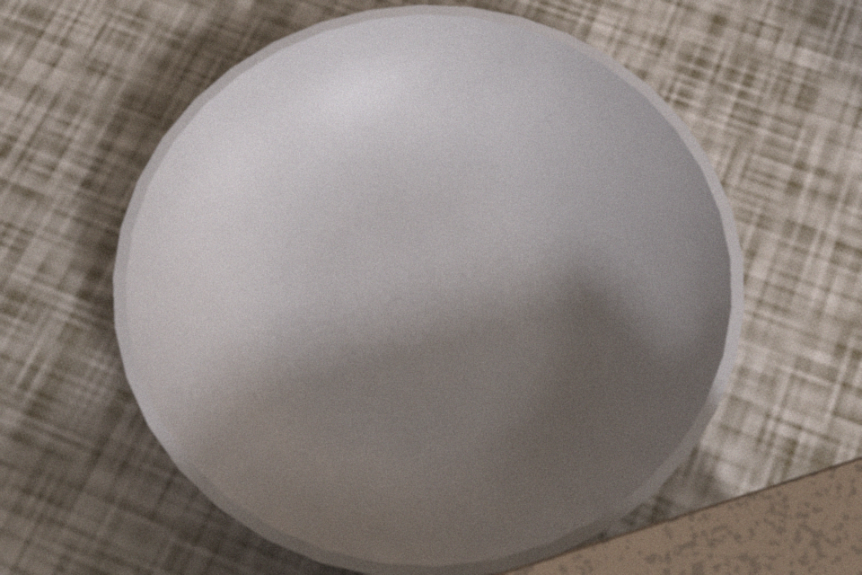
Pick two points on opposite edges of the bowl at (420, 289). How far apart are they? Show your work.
True span: about 14.9 cm
Opposite edges: (113, 289), (743, 289)
Span in the image = 743 - 113 = 630 px
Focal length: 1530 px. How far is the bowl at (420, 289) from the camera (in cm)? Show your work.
Depth = focal length * true span / span in the image = 1530 * 14.9 / 630 = 36.2 cm
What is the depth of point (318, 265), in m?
0.393
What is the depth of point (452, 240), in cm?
39.5
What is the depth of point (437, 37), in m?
0.397
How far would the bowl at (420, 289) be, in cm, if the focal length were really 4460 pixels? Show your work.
Depth = focal length * true span / span in the image = 4460 * 14.9 / 630 = 105.5 cm
